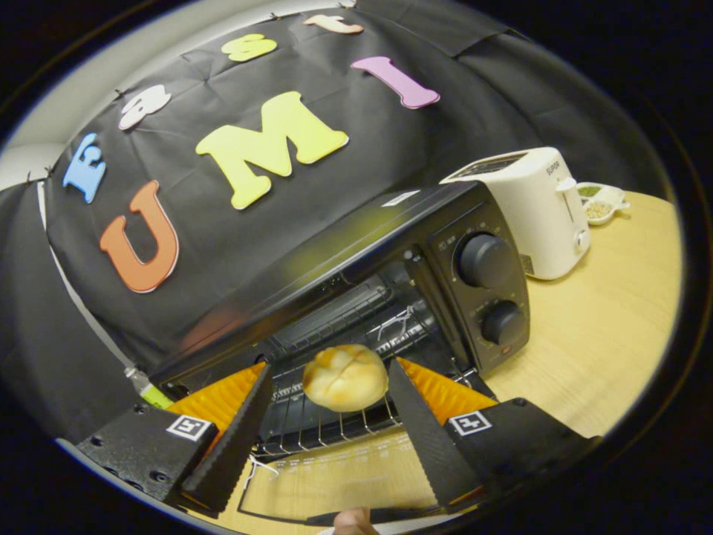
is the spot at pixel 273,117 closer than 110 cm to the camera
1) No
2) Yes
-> 2) Yes
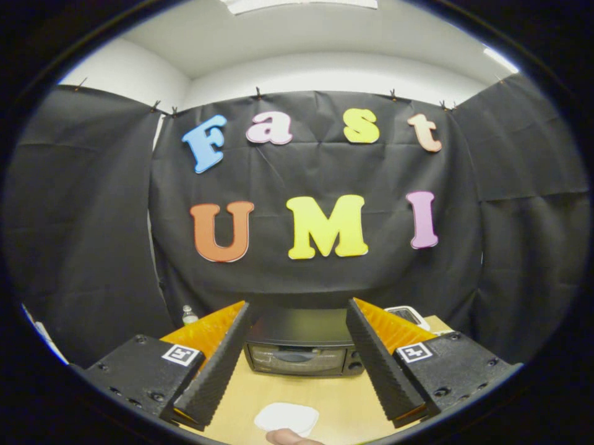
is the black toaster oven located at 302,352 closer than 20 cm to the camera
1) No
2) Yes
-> 1) No
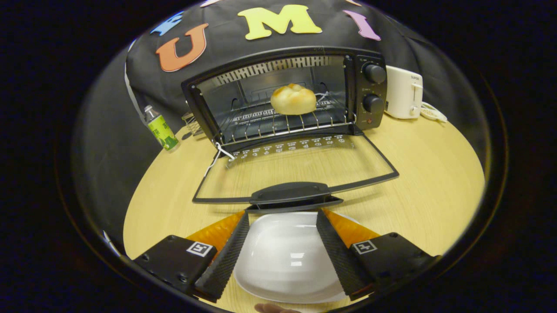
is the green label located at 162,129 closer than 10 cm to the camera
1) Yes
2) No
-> 2) No
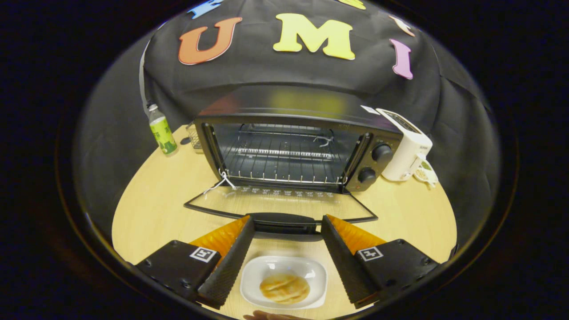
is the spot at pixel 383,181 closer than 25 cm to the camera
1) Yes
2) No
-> 2) No
